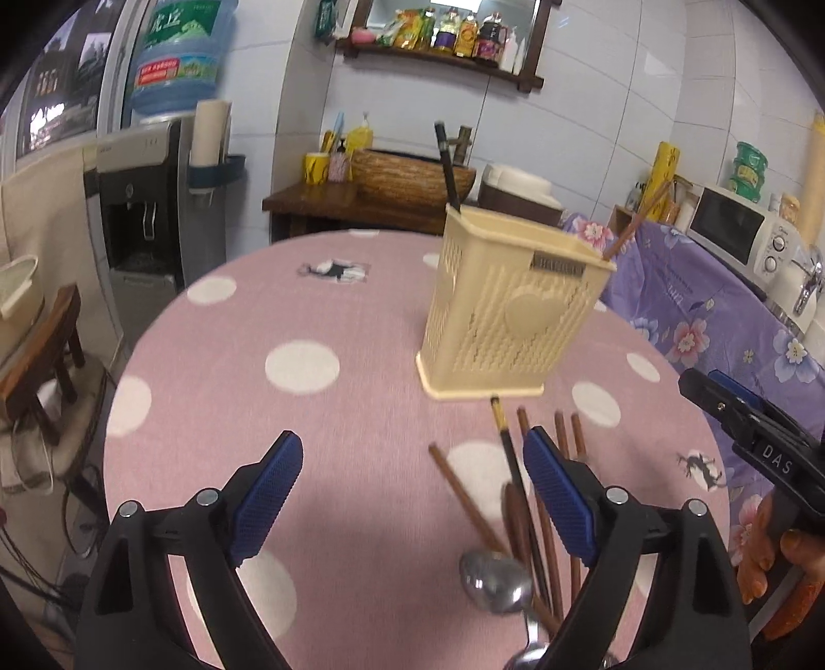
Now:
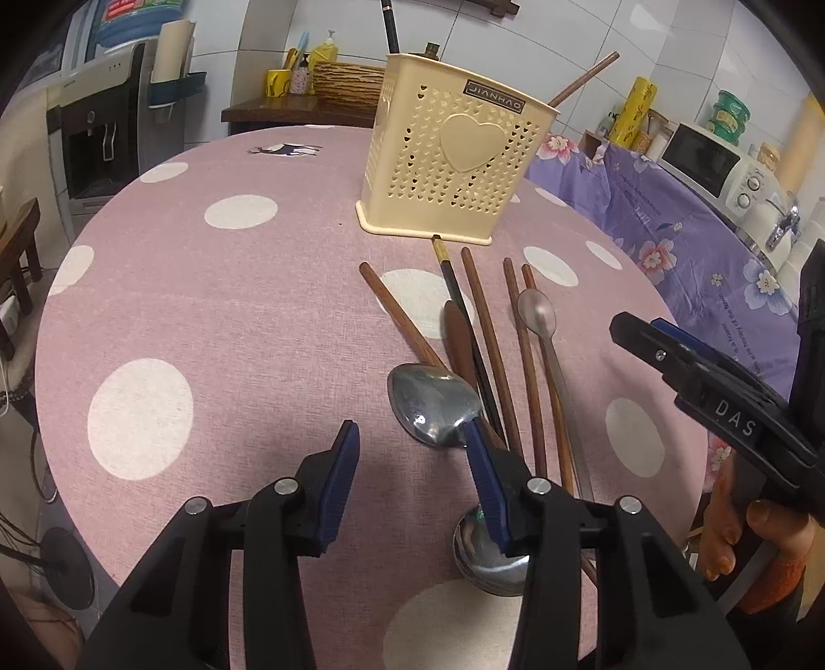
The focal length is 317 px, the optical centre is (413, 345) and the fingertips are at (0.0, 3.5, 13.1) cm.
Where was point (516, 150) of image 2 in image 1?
[574, 309]
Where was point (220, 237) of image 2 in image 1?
[286, 402]
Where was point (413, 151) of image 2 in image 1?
[478, 328]
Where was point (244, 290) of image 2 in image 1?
[323, 476]
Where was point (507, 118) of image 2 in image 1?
[567, 284]
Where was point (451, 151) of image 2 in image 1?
[514, 324]
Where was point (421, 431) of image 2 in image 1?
[483, 596]
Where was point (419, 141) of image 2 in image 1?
[484, 318]
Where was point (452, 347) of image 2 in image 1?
[512, 530]
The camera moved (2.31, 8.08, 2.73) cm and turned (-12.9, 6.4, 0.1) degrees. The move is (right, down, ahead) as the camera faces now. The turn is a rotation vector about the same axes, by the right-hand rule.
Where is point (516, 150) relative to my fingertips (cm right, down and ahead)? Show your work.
In image 1: (574, 309)
Lens distortion: too large to triangulate
Depth ≈ 22.2 cm
Right of the camera ≈ 8.7 cm
Down from the camera ≈ -16.7 cm
From the fingertips = (right, down, depth) - fingertips = (8.7, -16.7, 22.2) - (0.0, 3.5, 13.1) = (8.7, -20.2, 9.1) cm
Would the fingertips close on that exact spot? no
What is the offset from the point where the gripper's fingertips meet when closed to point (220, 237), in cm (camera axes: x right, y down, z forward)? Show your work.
In image 1: (286, 402)
Lens distortion: too large to triangulate
Depth ≈ 20.9 cm
Right of the camera ≈ -15.5 cm
Down from the camera ≈ -8.7 cm
From the fingertips = (right, down, depth) - fingertips = (-15.5, -8.7, 20.9) - (0.0, 3.5, 13.1) = (-15.5, -12.2, 7.8) cm
Would the fingertips close on that exact spot? no
